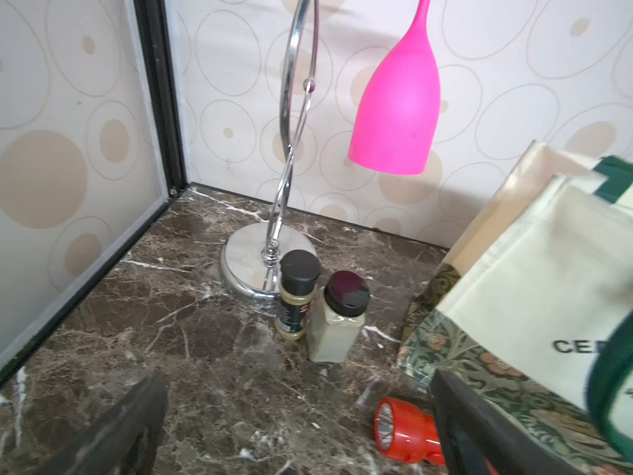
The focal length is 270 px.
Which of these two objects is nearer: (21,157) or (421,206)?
(21,157)

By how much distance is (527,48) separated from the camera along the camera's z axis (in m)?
0.37

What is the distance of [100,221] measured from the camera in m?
0.36

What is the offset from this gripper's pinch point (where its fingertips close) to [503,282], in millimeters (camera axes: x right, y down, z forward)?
(156, -17, 130)

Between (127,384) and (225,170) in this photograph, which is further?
(225,170)

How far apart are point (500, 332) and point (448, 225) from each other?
317 millimetres

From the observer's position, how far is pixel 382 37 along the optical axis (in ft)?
1.22

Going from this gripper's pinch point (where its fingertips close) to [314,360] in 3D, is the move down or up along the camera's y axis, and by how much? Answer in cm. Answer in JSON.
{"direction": "down", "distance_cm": 7.6}

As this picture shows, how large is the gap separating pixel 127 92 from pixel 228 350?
14.62 inches

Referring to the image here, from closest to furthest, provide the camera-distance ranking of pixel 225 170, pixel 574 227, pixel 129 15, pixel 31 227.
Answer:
pixel 574 227 < pixel 31 227 < pixel 129 15 < pixel 225 170

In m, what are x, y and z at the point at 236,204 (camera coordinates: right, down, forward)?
(-0.147, -0.057, 0.477)

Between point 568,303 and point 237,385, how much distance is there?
282 millimetres

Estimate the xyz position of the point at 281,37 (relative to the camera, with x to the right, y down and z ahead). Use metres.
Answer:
(-0.051, -0.267, 0.377)

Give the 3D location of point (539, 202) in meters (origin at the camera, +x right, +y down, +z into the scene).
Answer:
(0.149, -0.022, 0.190)

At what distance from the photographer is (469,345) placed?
268 mm

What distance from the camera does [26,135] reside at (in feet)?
0.81

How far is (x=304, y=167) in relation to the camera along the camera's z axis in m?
0.49

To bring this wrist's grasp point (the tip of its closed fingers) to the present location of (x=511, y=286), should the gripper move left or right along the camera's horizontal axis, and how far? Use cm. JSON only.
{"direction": "right", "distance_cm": 16.0}

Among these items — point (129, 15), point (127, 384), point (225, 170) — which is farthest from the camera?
point (225, 170)

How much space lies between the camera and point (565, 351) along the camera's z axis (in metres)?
0.21

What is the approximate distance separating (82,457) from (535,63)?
0.54 meters

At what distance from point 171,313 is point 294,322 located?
0.15 m

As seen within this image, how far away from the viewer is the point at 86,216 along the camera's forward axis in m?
0.34

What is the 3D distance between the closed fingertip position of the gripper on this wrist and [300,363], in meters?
0.22

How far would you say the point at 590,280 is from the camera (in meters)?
0.18

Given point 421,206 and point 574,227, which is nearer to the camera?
point 574,227

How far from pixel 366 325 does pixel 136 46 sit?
490mm
